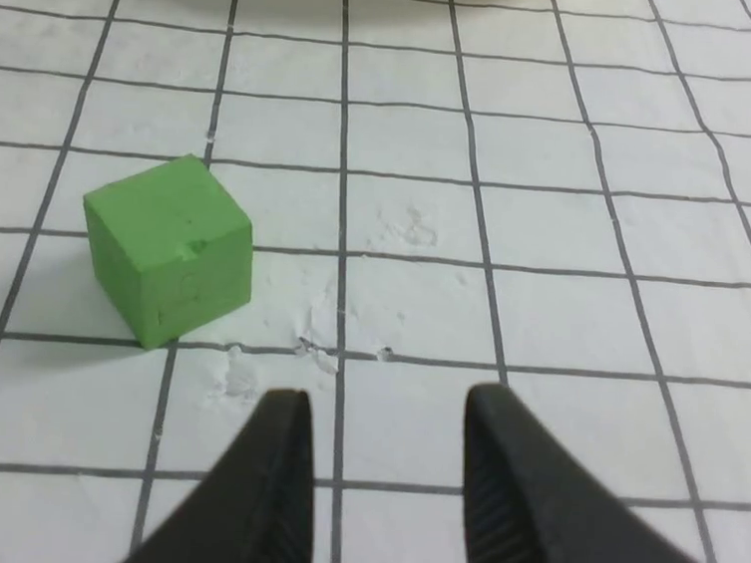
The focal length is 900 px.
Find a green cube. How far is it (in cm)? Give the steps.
Pixel: (169, 225)
Opposite edges: (136, 174), (208, 321)
Span in pixels = sqrt((208 - 136)^2 + (321 - 174)^2) = 164 px
Real span ≈ 4.6 cm
Distance from the camera = focal length * real span / span in pixels = 900 * 4.6 / 164 = 25.2 cm
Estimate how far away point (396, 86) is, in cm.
35.4
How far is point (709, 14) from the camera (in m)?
0.415
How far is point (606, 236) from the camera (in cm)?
30.6
